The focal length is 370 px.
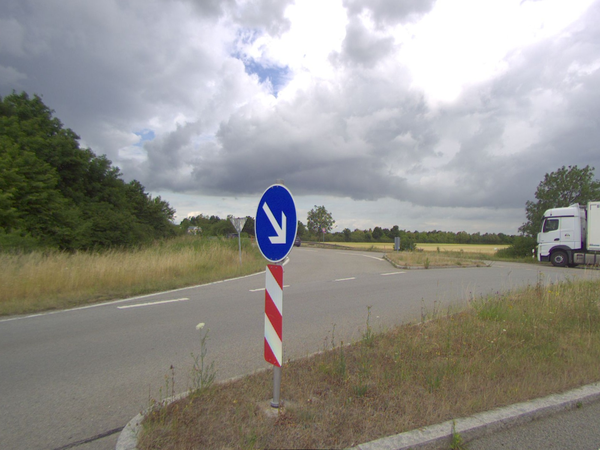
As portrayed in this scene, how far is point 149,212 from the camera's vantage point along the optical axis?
1430 inches

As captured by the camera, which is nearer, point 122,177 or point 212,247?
point 212,247

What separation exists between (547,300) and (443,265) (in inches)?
412

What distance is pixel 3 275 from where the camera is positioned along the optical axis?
11006mm

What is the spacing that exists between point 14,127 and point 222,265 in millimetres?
14976

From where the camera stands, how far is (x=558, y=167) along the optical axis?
111 ft

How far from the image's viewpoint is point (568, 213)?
23.1 m

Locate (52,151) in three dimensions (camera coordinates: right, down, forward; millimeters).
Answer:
(-14884, -4244, 22678)

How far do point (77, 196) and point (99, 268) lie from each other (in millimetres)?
15344

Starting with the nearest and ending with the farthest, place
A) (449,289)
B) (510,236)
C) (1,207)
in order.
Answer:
(449,289) → (1,207) → (510,236)

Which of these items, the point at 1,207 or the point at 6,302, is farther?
the point at 1,207

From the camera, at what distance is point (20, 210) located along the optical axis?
19.7 m

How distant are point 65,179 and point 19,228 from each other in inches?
279

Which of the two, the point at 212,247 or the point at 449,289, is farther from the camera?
the point at 212,247

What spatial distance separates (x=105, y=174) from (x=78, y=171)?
2.23m

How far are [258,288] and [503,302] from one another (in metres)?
5.68

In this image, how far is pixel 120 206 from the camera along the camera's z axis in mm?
28027

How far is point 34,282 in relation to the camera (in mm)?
9991

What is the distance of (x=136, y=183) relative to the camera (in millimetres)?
35750

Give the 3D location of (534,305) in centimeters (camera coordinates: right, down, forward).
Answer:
(432, 142, 667)

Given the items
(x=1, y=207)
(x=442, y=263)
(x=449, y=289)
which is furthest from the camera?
(x=1, y=207)

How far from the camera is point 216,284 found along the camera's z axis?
34.6 feet

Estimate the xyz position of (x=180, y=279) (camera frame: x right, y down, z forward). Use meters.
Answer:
(-3.74, 1.64, 11.71)
